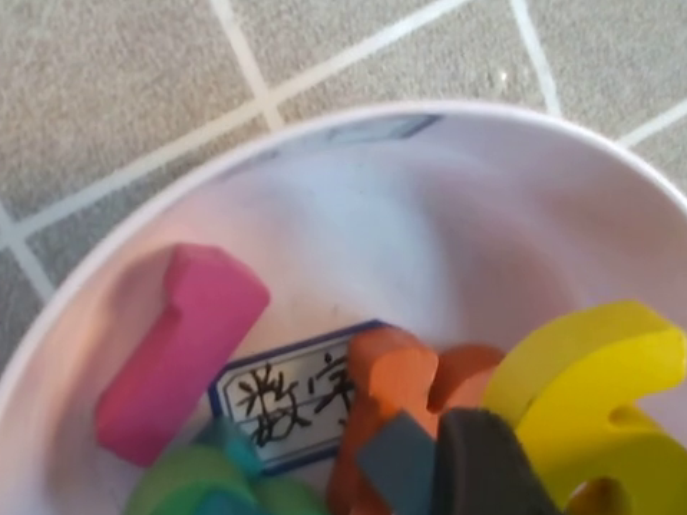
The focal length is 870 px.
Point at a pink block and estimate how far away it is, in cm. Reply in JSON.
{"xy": [175, 347], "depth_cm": 14.2}
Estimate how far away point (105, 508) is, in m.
0.154
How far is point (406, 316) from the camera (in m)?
0.163
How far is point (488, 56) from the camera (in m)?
0.157
